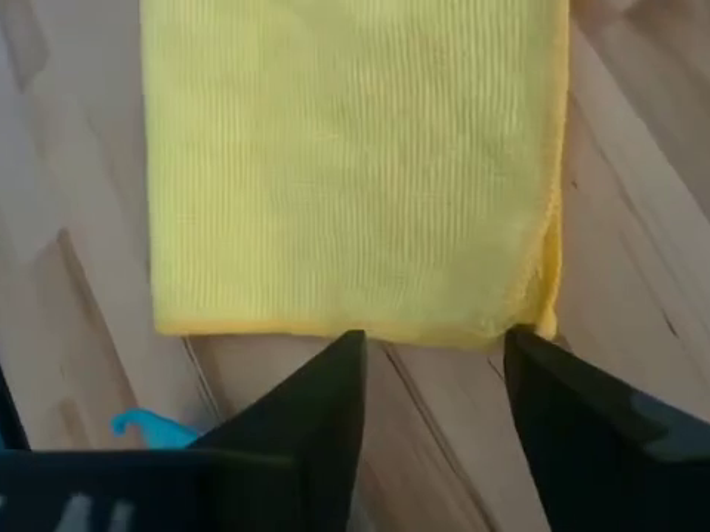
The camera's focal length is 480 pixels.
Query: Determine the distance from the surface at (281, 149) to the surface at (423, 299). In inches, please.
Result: Approx. 2.7 inches.
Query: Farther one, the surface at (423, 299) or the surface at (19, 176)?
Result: The surface at (19, 176).
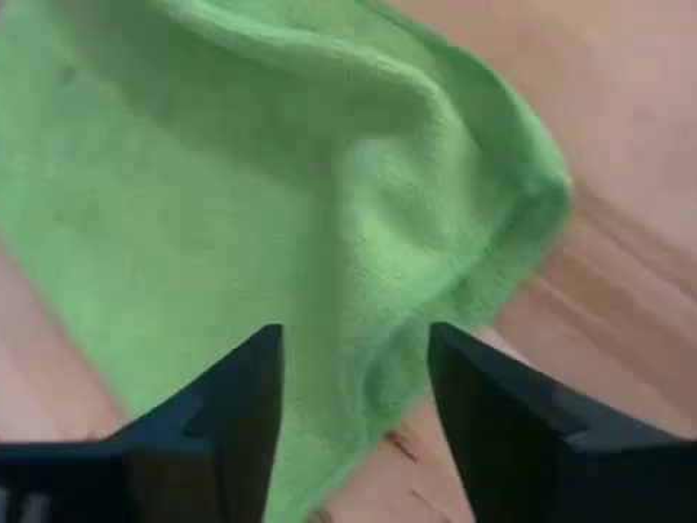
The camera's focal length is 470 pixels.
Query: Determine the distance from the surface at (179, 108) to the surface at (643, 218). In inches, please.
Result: Approx. 7.1 inches.
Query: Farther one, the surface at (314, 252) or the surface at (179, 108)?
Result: The surface at (179, 108).
